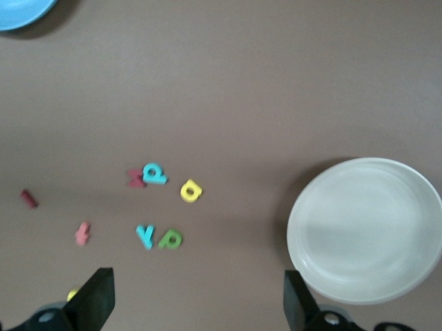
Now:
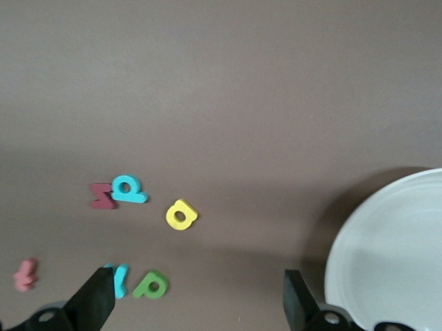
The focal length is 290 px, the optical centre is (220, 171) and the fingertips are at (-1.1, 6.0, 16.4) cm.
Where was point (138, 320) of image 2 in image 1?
[162, 263]
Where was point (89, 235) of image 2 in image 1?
[127, 205]
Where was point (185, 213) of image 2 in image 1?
[194, 189]
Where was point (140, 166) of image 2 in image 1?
[162, 156]
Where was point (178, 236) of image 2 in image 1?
[189, 205]
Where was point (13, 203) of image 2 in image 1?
[73, 183]
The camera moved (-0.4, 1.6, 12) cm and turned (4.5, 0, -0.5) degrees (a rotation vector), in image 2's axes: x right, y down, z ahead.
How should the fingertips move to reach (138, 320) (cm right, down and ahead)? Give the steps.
Match in image 1: (162, 263)
Lens distortion: small
Without the rotation = (162, 263) rotated by (-4.5, 0, 0.5) degrees = (159, 288)
Parallax in y = 288 - 320 = -32 px
Pixels from centre = 288 - 171 = 117 px
Depth = (focal length * move down - pixels from centre * move ahead) / parallax = (290 * 1.6 - 117 * 12) / (-32) = (464 - 1404) / (-32) = -940 / (-32) = 29.4 cm
Right of the camera ≈ -8.5 cm
Down from the camera ≈ 15.3 cm
Offset = (right, down, depth) - fingertips = (-8.5, 15.3, 29.4) - (-1.1, 6.0, 16.4) = (-7.4, 9.3, 13.0) cm
Would closing now pinch that exact spot? no
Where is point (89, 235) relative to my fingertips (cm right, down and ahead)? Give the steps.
Match in image 1: (127, 205)
Lens distortion: small
Without the rotation = (127, 205) rotated by (-4.5, 0, 0.5) degrees = (125, 228)
Parallax in x = 125 - 89 = 36 px
Pixels from centre = 125 - 220 = -95 px
Depth = (focal length * move right - pixels from centre * move ahead) / parallax = (290 * (-0.4) - (-95) * 12) / 36 = (-116 - (-1140)) / 36 = 1024 / 36 = 28.4 cm
Right of the camera = (x - centre x) * depth / focal length = (89 - 220) * 28.4 / 290 = -12.8 cm
Down from the camera = (y - centre y) * depth / focal length = (235 - 171) * 28.4 / 290 = 6.3 cm
Offset = (right, down, depth) - fingertips = (-12.8, 6.3, 28.4) - (-1.1, 6.0, 16.4) = (-11.7, 0.3, 12.0) cm
Would closing now pinch that exact spot? no
